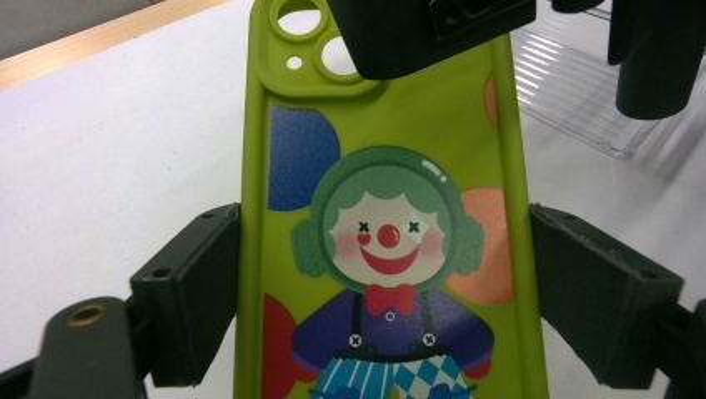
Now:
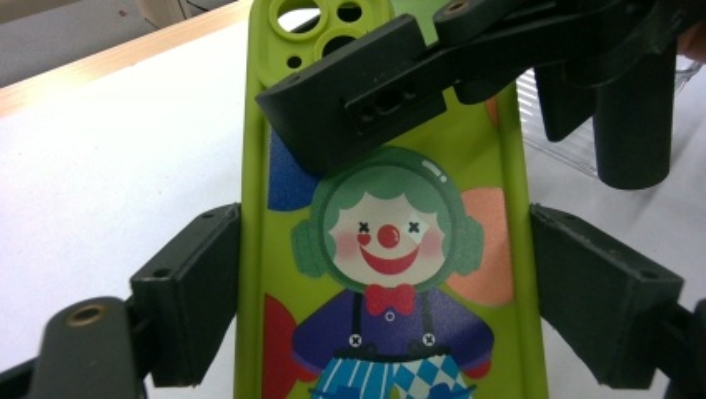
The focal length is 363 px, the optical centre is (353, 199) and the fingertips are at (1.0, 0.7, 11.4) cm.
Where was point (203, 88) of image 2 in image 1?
[210, 63]
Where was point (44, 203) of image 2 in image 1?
[49, 178]
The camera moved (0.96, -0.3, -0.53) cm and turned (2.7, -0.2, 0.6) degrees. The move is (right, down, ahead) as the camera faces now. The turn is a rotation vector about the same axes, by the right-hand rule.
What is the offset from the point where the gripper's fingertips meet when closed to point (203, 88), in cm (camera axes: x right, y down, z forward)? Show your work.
Match in image 1: (210, 63)
Lens distortion: small
Without the rotation = (210, 63) rotated by (-2.7, 0.2, -0.6) degrees = (212, 84)
Parallax in x = 212 - 203 = 9 px, too small to triangulate
Depth ≈ 30.7 cm
Right of the camera = (x - centre x) × depth / focal length = (203 - 353) × 30.7 / 363 = -12.7 cm
Down from the camera = (y - centre y) × depth / focal length = (88 - 199) × 30.7 / 363 = -9.4 cm
From the fingertips = (right, down, depth) - fingertips = (-12.7, -9.4, 30.7) - (1.0, 0.7, 11.4) = (-13.7, -10.1, 19.3) cm
Would the fingertips close on that exact spot? no
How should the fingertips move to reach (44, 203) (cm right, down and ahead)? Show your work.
Match in image 1: (49, 178)
Lens distortion: small
Without the rotation = (49, 178) rotated by (-2.7, 0.2, -0.6) degrees = (51, 198)
Parallax in x = 51 - 44 = 7 px, too small to triangulate
Depth ≈ 23.2 cm
Right of the camera ≈ -20.0 cm
Down from the camera ≈ 0.2 cm
From the fingertips = (right, down, depth) - fingertips = (-20.0, 0.2, 23.2) - (1.0, 0.7, 11.4) = (-21.0, -0.5, 11.8) cm
Would the fingertips close on that exact spot? no
